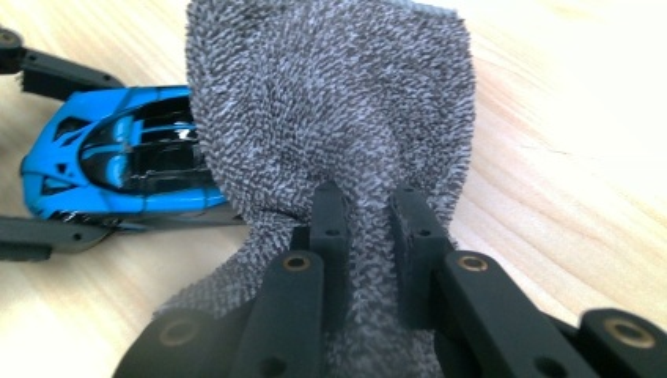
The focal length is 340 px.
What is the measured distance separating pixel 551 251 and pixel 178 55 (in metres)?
0.218

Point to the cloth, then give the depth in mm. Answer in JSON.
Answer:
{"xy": [331, 103], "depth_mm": 97}

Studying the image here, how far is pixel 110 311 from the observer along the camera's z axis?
14.6cm

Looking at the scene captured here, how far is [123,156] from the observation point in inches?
5.69

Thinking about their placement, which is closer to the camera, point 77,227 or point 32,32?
point 77,227

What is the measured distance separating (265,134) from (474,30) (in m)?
0.162

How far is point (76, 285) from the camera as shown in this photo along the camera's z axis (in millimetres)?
150

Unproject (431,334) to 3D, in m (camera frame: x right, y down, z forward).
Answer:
(0.024, 0.036, 0.083)

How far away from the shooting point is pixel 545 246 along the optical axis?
15.5 centimetres

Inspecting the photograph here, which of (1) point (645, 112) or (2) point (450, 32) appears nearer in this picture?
(2) point (450, 32)

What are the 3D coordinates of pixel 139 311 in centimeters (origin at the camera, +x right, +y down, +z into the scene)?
(-8.3, 5.3, 14.6)

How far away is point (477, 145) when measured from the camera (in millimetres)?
172

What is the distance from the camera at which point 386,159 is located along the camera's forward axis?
96mm

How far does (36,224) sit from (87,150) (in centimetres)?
3.6

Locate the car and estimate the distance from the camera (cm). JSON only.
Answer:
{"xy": [118, 166], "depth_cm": 14.3}

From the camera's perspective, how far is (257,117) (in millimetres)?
97

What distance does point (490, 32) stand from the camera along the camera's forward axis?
19.8cm

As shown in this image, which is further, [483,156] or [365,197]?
[483,156]

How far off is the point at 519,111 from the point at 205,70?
0.521 feet
